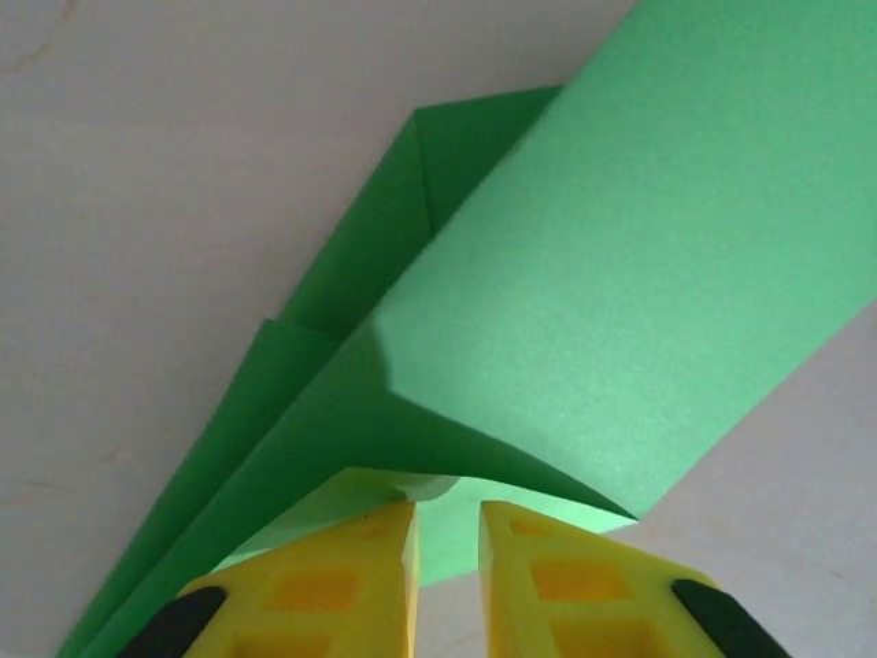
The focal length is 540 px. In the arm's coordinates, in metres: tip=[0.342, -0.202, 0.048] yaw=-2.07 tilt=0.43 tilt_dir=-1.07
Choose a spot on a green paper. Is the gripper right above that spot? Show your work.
Green paper: pixel (433, 165)
Where the gripper would land: (439, 512)
Offset right in the picture ≈ 0.003 m
Offset up in the picture ≈ 0.067 m
Picture right, in the arm's axes = (cos(yaw), sin(yaw)) = (cos(-2.07), sin(-2.07)) = (-0.479, -0.878)
Picture up, in the arm's axes = (-sin(yaw), cos(yaw)) = (0.878, -0.479)
Move = offset right · picture right + offset up · picture up = 0.003 · (-0.479, -0.878) + 0.067 · (0.878, -0.479) = (0.057, -0.035) m
Goal = tip + move = (0.342, -0.202) + (0.057, -0.035) = (0.399, -0.237) m
Distance to move = √(0.057² + (-0.035)²) = 0.067 m
Lined up (within 0.02 m)? 0.067 ≥ 0.02, so no
